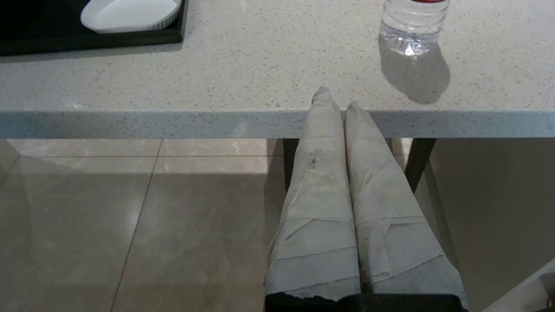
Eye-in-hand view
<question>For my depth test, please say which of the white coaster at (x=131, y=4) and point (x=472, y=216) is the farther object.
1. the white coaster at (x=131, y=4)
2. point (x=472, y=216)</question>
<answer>2.</answer>
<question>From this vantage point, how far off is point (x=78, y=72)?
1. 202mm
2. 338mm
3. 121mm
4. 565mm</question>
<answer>2.</answer>
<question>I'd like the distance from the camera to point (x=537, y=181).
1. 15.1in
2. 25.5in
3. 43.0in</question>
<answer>2.</answer>
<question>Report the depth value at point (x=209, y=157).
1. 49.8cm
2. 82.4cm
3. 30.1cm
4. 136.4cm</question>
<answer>4.</answer>
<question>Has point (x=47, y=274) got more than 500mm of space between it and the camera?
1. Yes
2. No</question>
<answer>1.</answer>
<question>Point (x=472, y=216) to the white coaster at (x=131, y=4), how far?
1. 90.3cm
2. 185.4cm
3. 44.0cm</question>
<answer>1.</answer>
